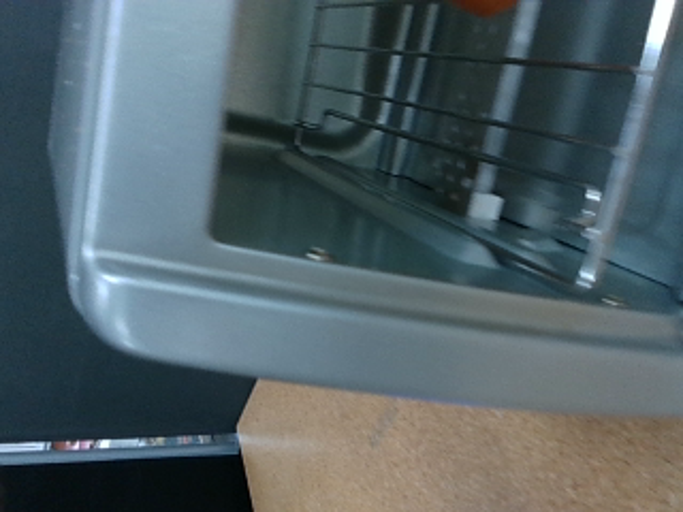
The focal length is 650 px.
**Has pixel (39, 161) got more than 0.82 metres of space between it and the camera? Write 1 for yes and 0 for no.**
0

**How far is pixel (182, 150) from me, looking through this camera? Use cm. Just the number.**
13.0

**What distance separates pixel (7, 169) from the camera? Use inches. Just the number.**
19.8

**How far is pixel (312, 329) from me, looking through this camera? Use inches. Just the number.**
5.4

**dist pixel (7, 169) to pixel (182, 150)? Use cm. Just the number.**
44.0

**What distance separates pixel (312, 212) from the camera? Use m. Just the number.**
0.199

